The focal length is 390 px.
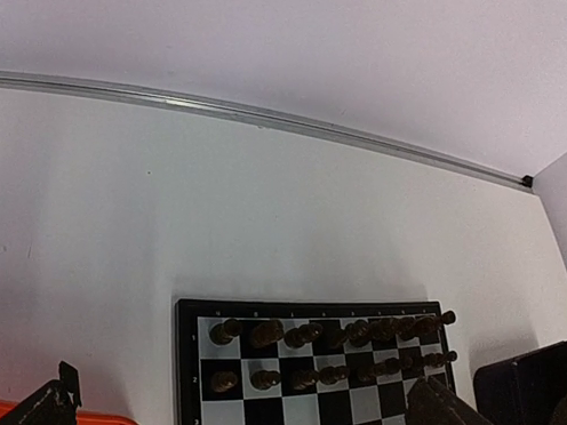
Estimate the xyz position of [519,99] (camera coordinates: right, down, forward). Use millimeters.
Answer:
(371, -170, 514)

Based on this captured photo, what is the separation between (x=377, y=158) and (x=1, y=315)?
1.485ft

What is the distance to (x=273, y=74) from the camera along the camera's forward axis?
429 mm

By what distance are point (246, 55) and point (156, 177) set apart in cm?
16.8

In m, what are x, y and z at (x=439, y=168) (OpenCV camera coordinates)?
(0.246, -0.068, 0.576)

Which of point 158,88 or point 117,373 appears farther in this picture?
point 158,88

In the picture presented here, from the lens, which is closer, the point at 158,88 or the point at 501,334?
the point at 158,88

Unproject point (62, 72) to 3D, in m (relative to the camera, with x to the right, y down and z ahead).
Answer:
(-0.242, -0.157, 0.362)

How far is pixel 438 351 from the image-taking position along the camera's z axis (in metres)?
0.368

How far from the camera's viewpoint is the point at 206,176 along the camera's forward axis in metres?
0.367

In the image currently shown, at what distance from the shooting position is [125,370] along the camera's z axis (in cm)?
25.1

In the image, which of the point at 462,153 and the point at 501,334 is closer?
the point at 501,334

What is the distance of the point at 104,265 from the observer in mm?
283

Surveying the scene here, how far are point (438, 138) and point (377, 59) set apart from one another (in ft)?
0.697

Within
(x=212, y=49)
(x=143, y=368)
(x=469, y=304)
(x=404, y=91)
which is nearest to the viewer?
(x=143, y=368)

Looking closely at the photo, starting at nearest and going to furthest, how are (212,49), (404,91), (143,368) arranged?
(143,368), (212,49), (404,91)

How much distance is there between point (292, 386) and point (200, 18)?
0.346 metres

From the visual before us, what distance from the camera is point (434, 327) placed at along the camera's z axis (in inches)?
14.46

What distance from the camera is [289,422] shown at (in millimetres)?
271

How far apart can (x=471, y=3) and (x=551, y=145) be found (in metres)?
0.436

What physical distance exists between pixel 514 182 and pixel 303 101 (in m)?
0.527

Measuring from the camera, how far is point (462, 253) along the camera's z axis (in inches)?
19.15

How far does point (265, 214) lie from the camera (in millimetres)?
376
